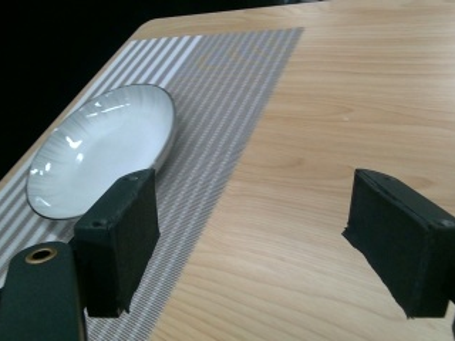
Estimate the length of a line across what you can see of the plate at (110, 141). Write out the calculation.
Real size ≈ 17.4 cm
Opposite edges: (26, 192), (172, 106)
Size in the image = √((172 - 26)² + (192 - 106)²) = 169 px
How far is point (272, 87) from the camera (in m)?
0.33
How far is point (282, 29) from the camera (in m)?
0.38
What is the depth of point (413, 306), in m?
0.07
